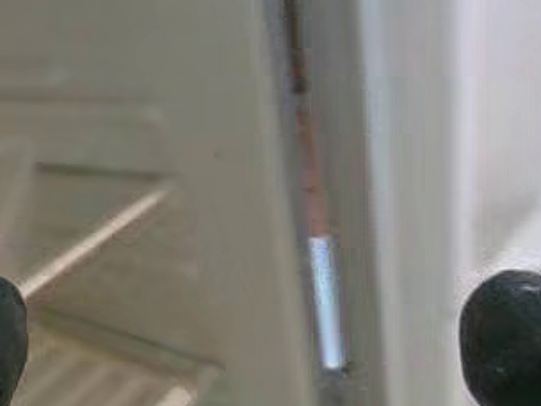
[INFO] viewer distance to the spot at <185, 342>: 60.0cm
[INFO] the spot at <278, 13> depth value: 42.0cm
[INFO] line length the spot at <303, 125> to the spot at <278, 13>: 6.7cm
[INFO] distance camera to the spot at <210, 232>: 52.7cm
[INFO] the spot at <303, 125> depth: 44.8cm
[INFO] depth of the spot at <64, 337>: 64.3cm
